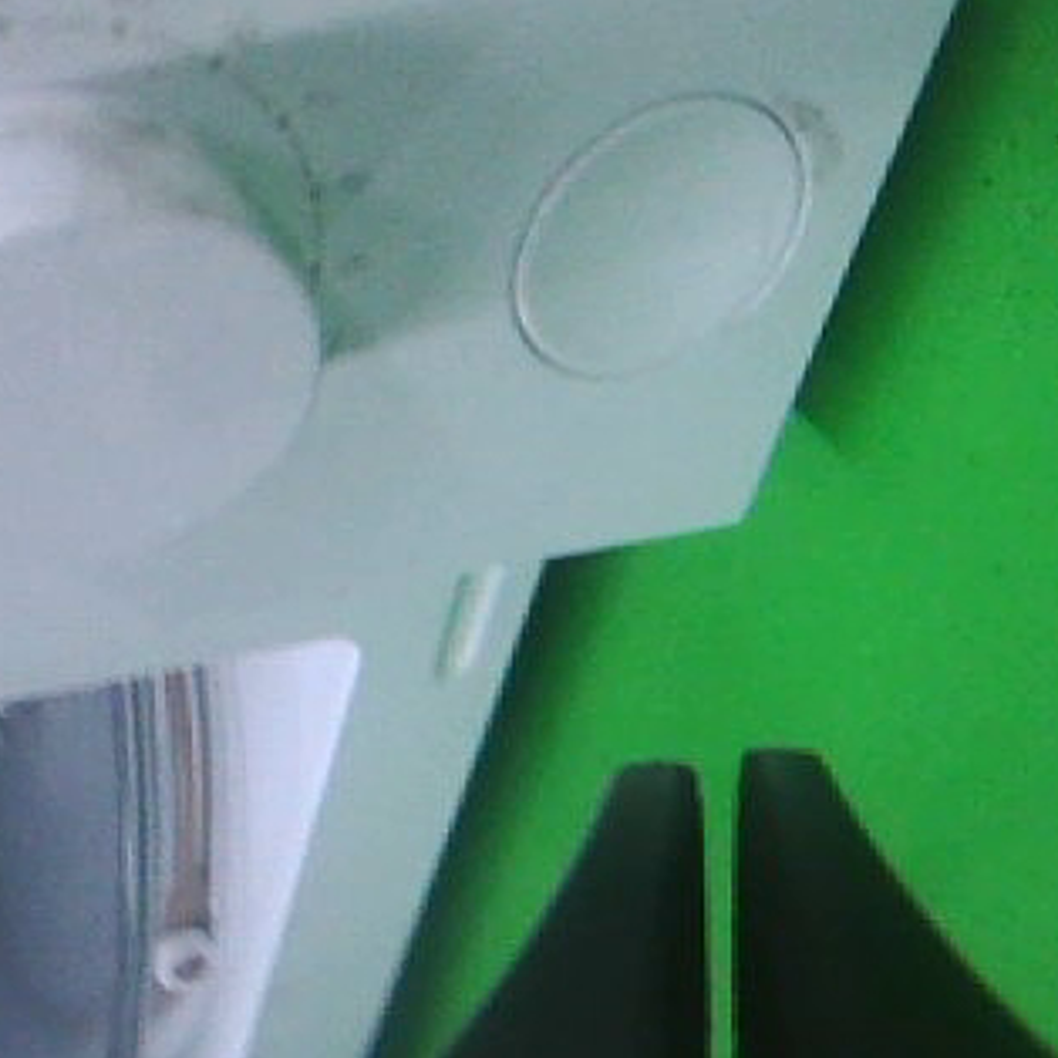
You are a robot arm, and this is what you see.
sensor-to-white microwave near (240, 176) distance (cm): 13.5
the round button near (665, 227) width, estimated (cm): 3.2
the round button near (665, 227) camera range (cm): 16.2
